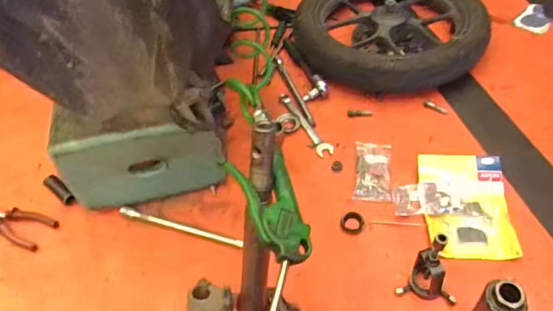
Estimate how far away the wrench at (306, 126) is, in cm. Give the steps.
Edge pixels: (279, 95), (331, 155)
Actual span parallel to the image plane ≈ 17.0 cm
Apparent span = √((331 - 279)² + (155 - 95)²) = 79 px
Focal length ≈ 420 px
Depth = focal length · actual span / apparent span = 420 · 17.0 / 79 = 90.4 cm
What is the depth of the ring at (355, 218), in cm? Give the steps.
Edge pixels: (339, 222), (364, 222)
Actual span parallel to the image plane ≈ 4.4 cm
Apparent span = 364 - 339 = 25 px
Depth = focal length · actual span / apparent span = 420 · 4.4 / 25 = 73.9 cm
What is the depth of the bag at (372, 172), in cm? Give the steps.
Edge pixels: (375, 143), (372, 201)
Actual span parallel to the image plane ≈ 11.0 cm
Apparent span = √((375 - 372)² + (201 - 143)²) = 58 px
Depth = focal length · actual span / apparent span = 420 · 11.0 / 58 = 79.7 cm
